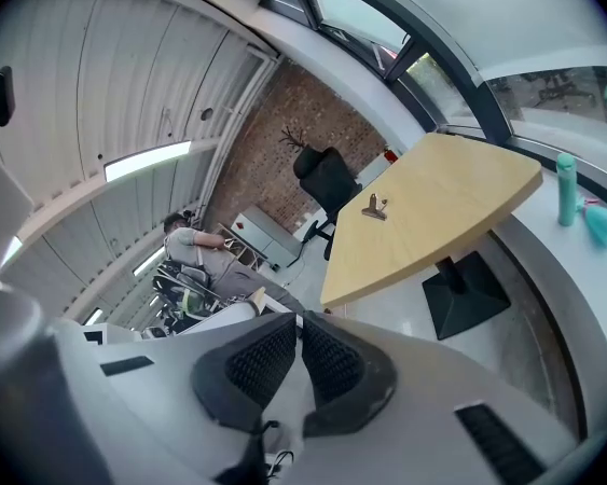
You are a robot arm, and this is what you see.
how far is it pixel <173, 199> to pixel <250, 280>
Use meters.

~3.118 m.

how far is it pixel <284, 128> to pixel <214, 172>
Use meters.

~1.678 m.

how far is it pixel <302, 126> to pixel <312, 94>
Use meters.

~0.557 m.

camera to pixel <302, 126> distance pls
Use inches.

~93.8 in.

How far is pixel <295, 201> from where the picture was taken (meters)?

~3.262 m.

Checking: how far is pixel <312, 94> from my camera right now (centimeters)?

~202.5 cm.

